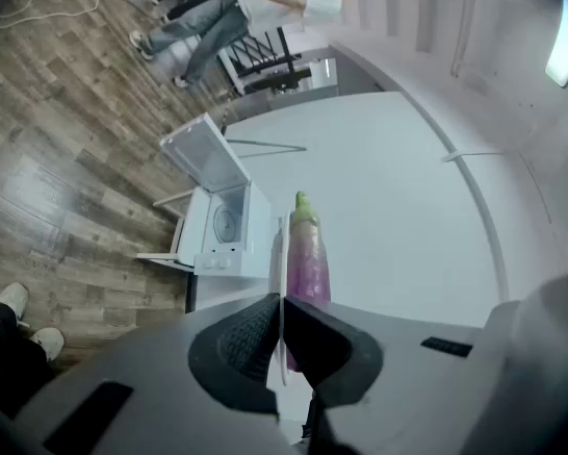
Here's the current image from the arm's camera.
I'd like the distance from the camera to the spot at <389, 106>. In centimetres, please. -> approx. 103.5 centimetres
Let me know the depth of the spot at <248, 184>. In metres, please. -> approx. 0.681 metres
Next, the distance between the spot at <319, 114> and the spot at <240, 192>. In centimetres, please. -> approx. 108.8 centimetres
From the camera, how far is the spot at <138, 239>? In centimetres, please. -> approx. 67.7 centimetres
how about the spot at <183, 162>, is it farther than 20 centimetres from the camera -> yes
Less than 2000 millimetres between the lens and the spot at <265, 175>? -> yes
